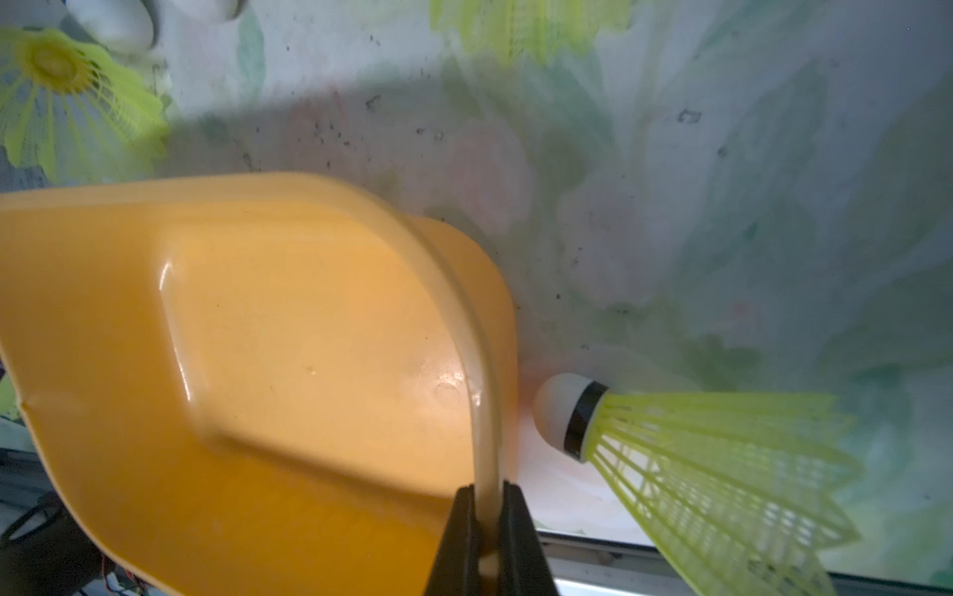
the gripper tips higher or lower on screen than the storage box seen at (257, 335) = lower
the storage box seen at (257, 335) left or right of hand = left
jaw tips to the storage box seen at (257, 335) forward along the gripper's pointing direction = 0.095 metres
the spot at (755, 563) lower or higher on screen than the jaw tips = lower
